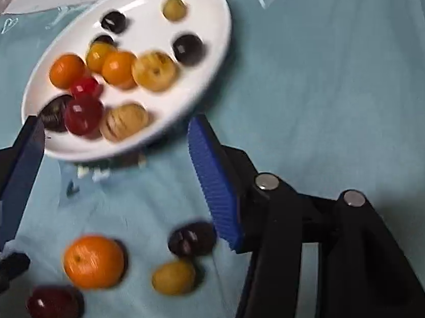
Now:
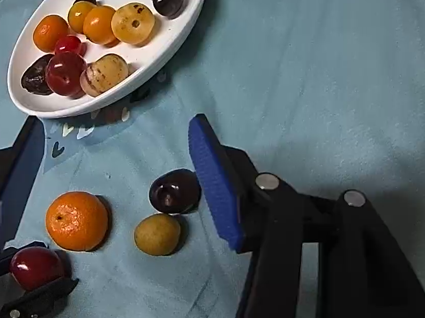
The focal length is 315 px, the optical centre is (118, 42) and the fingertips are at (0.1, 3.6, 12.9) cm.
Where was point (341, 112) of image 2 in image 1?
[352, 168]
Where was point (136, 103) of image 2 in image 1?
[153, 149]
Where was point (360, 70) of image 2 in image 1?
[371, 130]
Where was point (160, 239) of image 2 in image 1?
[176, 282]
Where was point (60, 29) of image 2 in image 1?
[77, 69]
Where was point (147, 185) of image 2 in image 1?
[164, 230]
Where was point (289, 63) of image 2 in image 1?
[305, 121]
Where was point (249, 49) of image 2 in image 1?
[267, 104]
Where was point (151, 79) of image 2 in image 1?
[169, 128]
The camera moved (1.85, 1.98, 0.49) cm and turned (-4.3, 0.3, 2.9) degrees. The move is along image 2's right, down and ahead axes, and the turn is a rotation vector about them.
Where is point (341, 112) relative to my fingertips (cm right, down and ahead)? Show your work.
In image 1: (352, 168)
Lens distortion: too large to triangulate
Depth ≈ 13.6 cm
Right of the camera ≈ 12.1 cm
Down from the camera ≈ 3.8 cm
Offset = (right, down, depth) - fingertips = (12.1, 3.8, 13.6) - (0.1, 3.6, 12.9) = (12.0, 0.2, 0.7) cm
Between the fingers? no
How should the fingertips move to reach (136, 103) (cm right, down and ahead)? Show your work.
In image 1: (153, 149)
Lens distortion: too large to triangulate
Depth ≈ 25.8 cm
Right of the camera = (x - centre x) · depth / focal length = (136 - 118) · 25.8 / 315 = 1.5 cm
Down from the camera = (y - centre y) · depth / focal length = (103 - 42) · 25.8 / 315 = 5.0 cm
Offset = (right, down, depth) - fingertips = (1.5, 5.0, 25.8) - (0.1, 3.6, 12.9) = (1.4, 1.4, 12.9) cm
Between the fingers? no
